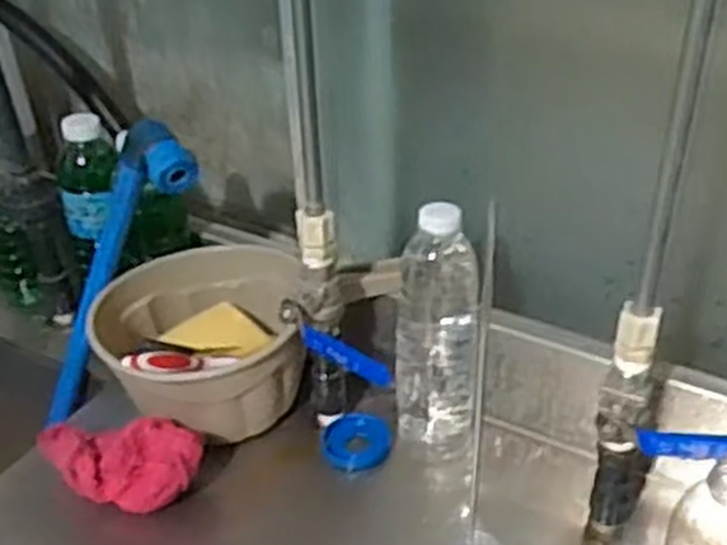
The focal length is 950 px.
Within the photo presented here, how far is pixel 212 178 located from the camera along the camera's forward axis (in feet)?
3.500

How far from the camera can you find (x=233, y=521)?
78.1cm

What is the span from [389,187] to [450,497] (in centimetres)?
28.7

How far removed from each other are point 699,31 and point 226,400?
17.62 inches

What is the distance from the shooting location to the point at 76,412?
0.893m

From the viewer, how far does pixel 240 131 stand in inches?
39.61

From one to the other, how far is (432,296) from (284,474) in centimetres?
20.7

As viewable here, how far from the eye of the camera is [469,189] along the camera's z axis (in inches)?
33.40

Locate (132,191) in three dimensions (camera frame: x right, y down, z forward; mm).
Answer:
(-179, -62, 763)

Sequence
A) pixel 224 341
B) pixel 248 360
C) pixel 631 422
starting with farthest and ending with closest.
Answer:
pixel 224 341 → pixel 248 360 → pixel 631 422

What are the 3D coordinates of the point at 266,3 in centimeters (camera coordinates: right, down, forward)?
(-8.8, -24.7, 90.5)

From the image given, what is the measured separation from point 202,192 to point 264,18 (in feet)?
0.791

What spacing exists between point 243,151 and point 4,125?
9.73 inches

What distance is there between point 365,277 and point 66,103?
0.538 metres

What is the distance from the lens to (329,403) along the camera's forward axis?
80.4 cm

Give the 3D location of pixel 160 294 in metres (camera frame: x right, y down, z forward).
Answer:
(-0.178, 0.020, 0.856)

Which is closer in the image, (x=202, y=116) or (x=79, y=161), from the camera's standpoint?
(x=79, y=161)

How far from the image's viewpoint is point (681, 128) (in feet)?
1.714

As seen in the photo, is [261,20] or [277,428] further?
[261,20]

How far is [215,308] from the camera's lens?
34.08 inches

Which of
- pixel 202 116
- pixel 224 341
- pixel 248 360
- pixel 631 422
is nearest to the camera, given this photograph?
pixel 631 422

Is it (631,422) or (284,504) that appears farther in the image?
(284,504)

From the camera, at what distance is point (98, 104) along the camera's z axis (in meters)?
1.009
